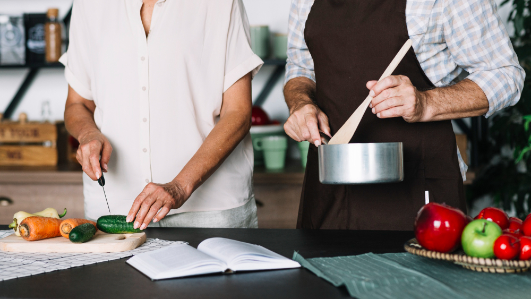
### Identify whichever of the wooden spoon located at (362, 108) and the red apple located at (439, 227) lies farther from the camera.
The wooden spoon

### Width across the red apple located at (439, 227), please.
Roughly 8.1 centimeters

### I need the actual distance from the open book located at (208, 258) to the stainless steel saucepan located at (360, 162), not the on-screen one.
Roughly 33.0 centimeters

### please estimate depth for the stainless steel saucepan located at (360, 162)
Roughly 140.7 centimeters

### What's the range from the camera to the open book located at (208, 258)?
Roughly 131.6 centimeters

